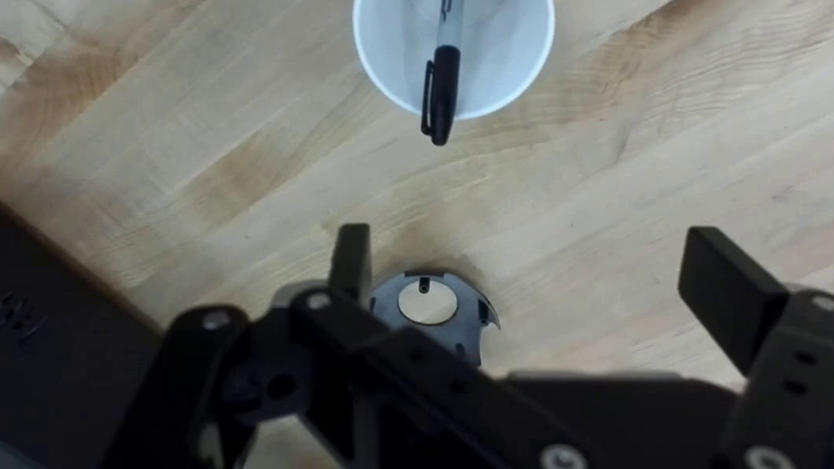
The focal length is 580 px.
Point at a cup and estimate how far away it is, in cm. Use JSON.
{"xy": [508, 23], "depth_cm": 31.5}
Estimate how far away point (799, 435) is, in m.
0.073
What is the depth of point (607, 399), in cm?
9.1
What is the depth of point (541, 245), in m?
0.449
